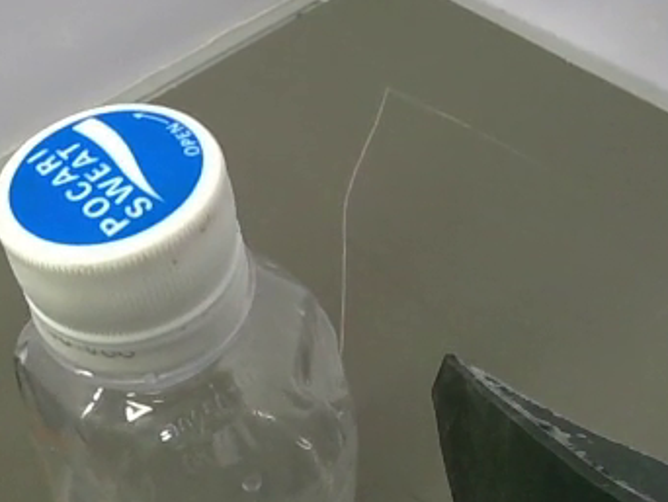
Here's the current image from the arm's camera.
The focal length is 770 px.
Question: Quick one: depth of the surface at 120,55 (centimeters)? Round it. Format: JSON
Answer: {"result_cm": 49}

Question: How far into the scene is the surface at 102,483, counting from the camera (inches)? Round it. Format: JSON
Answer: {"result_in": 5}

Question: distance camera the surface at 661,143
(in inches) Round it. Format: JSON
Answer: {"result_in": 16}

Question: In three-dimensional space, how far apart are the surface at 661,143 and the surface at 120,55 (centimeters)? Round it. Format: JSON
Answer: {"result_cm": 32}

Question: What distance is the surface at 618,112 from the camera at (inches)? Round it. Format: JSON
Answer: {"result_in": 17}

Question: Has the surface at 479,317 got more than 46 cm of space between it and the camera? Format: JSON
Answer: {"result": false}

